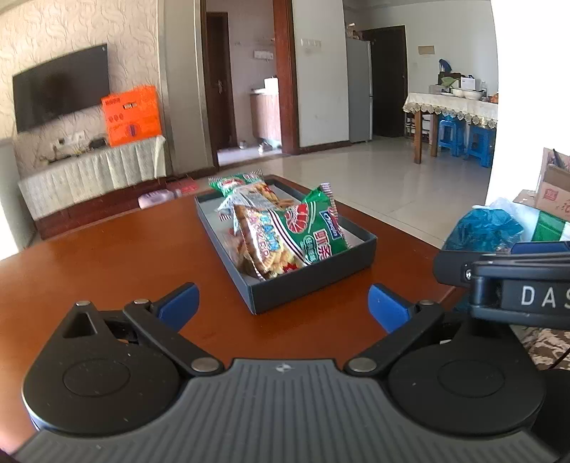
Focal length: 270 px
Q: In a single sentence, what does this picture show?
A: Your gripper is held over a shiny brown table with a dark bin of colourful packets on it, inside a tiled home-like room.
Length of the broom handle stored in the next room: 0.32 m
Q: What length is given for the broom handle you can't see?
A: 0.32 m
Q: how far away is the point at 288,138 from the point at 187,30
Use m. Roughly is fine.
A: 1.7
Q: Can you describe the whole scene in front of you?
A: A black gripper with blue pads reaches over a glossy reddish-brown table, where a dark open bin holds several colourful packets. Behind it is a room with pale floor tiles, doorways, a screen on the left wall and a cloth-covered table with blue stools. More packets and a box sit at the right edge.
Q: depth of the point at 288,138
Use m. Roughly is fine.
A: 2.9
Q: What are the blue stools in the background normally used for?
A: Sitting on
